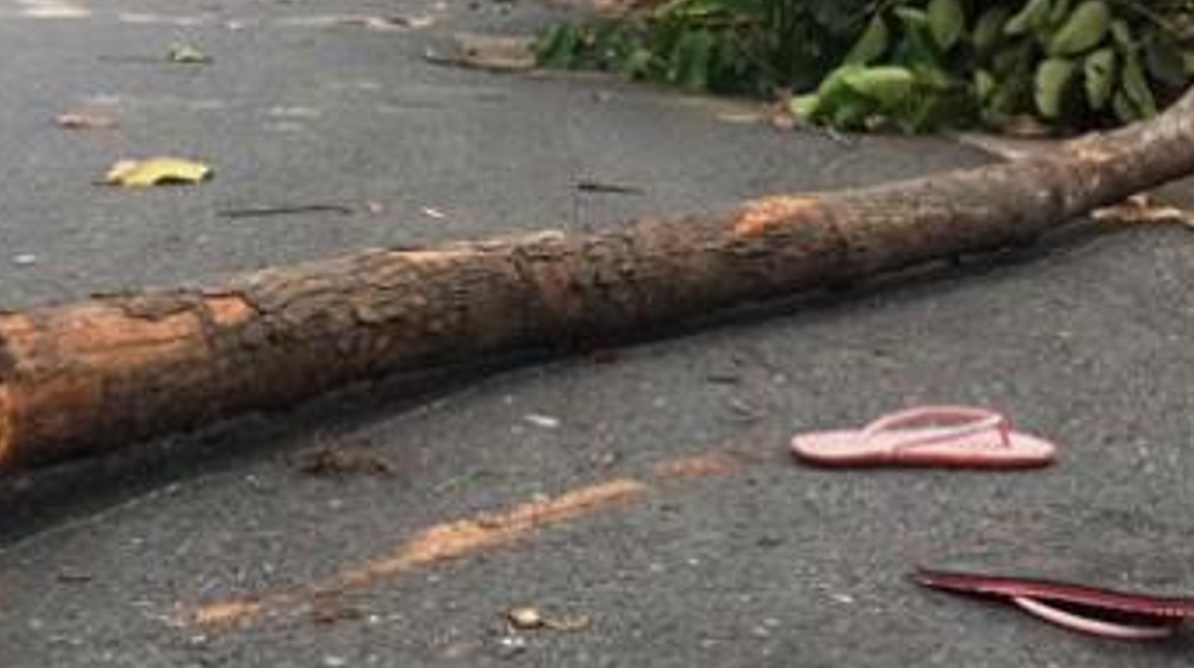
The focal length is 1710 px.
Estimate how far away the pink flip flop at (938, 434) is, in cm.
249.6
